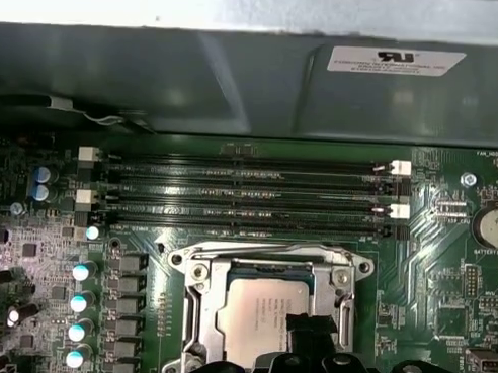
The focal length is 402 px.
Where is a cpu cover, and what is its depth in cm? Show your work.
Location: (266, 256)
Edge pixels: (183, 306), (353, 310)
Span in the image = sqrt((353 - 183)^2 + (310 - 306)^2) = 170 px
Physical span: about 8.3 cm
Depth = focal length * physical span / span in the image = 402 * 8.3 / 170 = 19.6 cm
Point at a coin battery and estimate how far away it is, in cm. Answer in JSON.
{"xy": [495, 226], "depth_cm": 19.8}
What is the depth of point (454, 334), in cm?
20.0
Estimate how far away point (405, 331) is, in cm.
20.0
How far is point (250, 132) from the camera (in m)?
0.20
